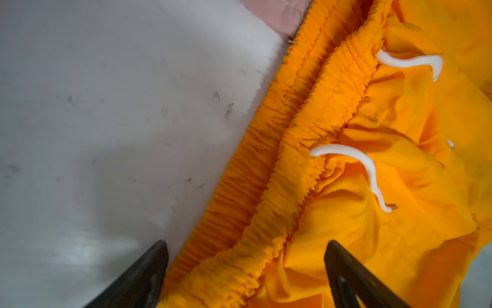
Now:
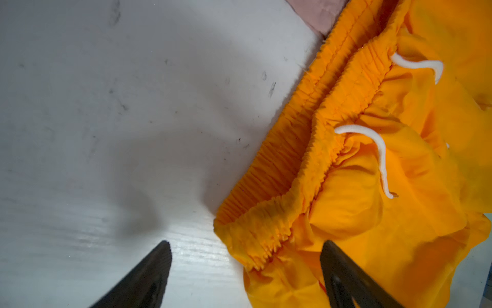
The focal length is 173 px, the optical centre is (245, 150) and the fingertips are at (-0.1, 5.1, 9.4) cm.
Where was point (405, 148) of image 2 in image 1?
[401, 163]
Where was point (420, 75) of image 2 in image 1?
[414, 74]
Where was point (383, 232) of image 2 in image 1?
[382, 250]
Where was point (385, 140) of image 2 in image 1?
[373, 159]
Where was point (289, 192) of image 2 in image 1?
[256, 236]
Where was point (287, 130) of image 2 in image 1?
[252, 158]
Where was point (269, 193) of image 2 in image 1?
[233, 238]
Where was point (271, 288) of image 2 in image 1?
out of view
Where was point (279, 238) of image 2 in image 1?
[241, 294]
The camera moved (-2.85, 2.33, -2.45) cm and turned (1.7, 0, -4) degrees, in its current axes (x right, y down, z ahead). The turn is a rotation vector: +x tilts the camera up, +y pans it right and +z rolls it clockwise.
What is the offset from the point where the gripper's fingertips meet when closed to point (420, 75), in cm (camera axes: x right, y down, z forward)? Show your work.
Match in image 1: (414, 74)
Lens distortion: small
With the camera's turn undone = (414, 74) rotated by (-1.7, 0, 4) degrees = (417, 92)
Shift in y = 92 - 75 = 17 px
Pixels from centre = 92 - 150 = -58 px
Depth = (focal length * move down - pixels from centre * move ahead) / shift = (173 * 2.33 - (-58) * (-2.45)) / 17 = (403.09 - 142.1) / 17 = 260.99 / 17 = 15.4 cm
Right of the camera ~ 15.6 cm
Down from the camera ~ -6.2 cm
Offset = (right, down, depth) - fingertips = (15.6, -6.2, 15.4) - (-0.1, 5.1, 9.4) = (15.7, -11.3, 6.0) cm
Between the fingers? no
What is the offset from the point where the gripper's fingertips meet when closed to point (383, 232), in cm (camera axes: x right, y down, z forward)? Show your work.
Match in image 1: (382, 250)
Lens distortion: small
With the camera's turn undone = (382, 250) rotated by (-1.7, 0, 4) degrees = (377, 267)
Shift in y = 267 - 232 = 35 px
Pixels from centre = 267 - 150 = 117 px
Depth = (focal length * move down - pixels from centre * move ahead) / shift = (173 * 2.33 - 117 * (-2.45)) / 35 = (403.09 - (-286.65)) / 35 = 689.74 / 35 = 19.7 cm
Right of the camera ~ 15.8 cm
Down from the camera ~ 8.8 cm
Offset = (right, down, depth) - fingertips = (15.8, 8.8, 19.7) - (-0.1, 5.1, 9.4) = (15.9, 3.7, 10.3) cm
Between the fingers? no
